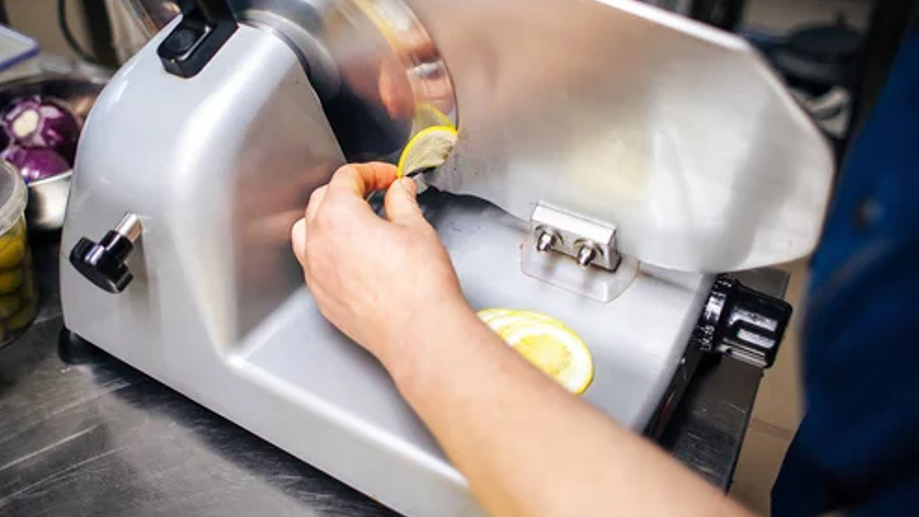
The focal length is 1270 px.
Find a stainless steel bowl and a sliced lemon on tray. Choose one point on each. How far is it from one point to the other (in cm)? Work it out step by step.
Stainless steel bowl: pixel (80, 103), depth ≈ 108.7 cm
Sliced lemon on tray: pixel (544, 344), depth ≈ 78.3 cm
Difference across the image ≈ 39.0 cm
Depth difference = 108.7 - 78.3 = 30.4 cm
Straight-line distance = √(difference across the image² + depth difference²) = √(39.0² + 30.4²) = 49.4 cm
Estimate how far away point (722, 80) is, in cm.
67.2
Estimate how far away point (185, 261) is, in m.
0.780
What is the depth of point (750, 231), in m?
0.722
